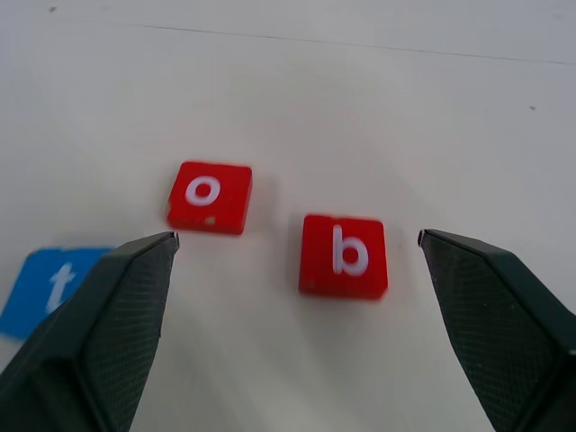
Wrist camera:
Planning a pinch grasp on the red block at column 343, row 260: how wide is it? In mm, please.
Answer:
31 millimeters
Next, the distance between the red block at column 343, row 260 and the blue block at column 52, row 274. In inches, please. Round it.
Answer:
4 inches
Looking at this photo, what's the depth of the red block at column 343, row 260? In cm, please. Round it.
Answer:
13 centimeters
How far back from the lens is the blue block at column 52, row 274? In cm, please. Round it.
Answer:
12 centimeters
